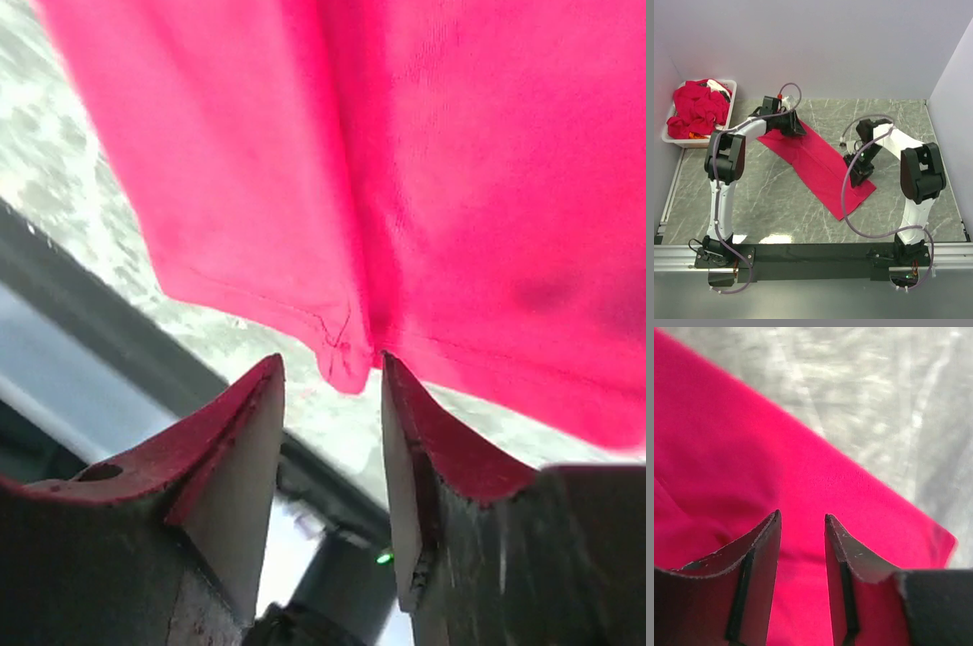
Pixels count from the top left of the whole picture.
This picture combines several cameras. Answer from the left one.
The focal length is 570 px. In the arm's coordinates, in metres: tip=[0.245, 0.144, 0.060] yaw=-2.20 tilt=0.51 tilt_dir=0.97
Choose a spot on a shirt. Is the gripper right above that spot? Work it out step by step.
Shirt: at (527, 128)
Spot straight below the gripper: (412, 248)
Gap right in the image ≈ 0.024 m
Gap up in the image ≈ 0.050 m
Image right, in the arm's axes = (cos(yaw), sin(yaw)) = (cos(-2.20), sin(-2.20)) = (-0.589, -0.808)
Image up, in the arm's axes = (-sin(yaw), cos(yaw)) = (0.808, -0.589)
Move = gap right × image right + gap up × image up = 0.024 × (-0.589, -0.808) + 0.050 × (0.808, -0.589) = (0.026, -0.049) m
Goal = tip + move = (0.245, 0.144) + (0.026, -0.049) = (0.271, 0.095) m
Length of the move = √(0.026² + (-0.049)²) = 0.055 m
Lined up (within 0.02 m)? 0.055 ≥ 0.02, so no
